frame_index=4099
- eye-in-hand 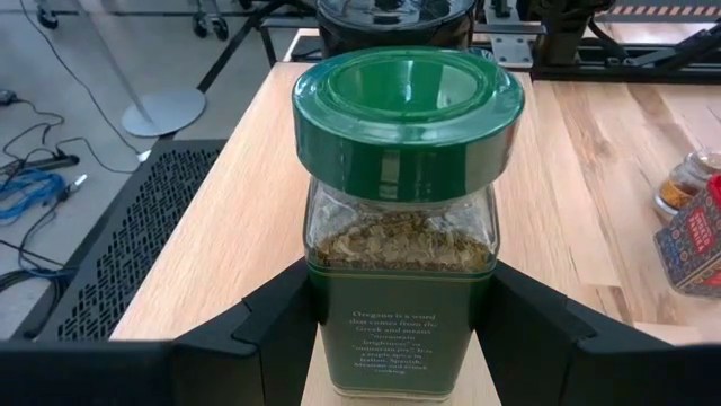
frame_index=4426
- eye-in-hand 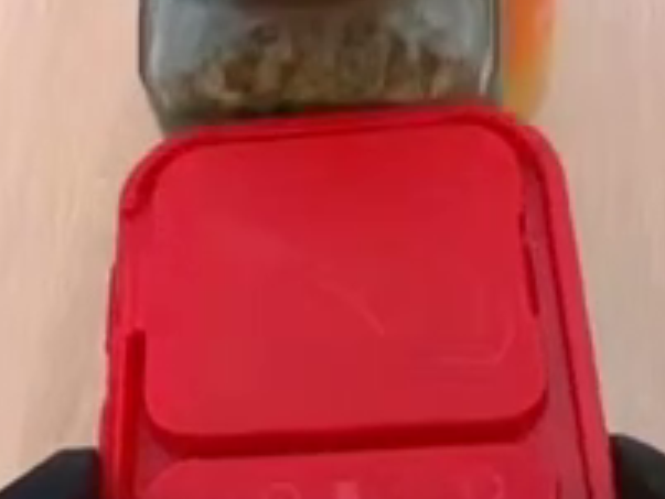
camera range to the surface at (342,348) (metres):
0.102
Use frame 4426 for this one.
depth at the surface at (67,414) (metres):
0.193
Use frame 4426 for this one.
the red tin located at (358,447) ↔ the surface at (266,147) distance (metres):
0.035
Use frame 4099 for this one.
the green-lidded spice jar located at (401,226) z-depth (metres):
0.072
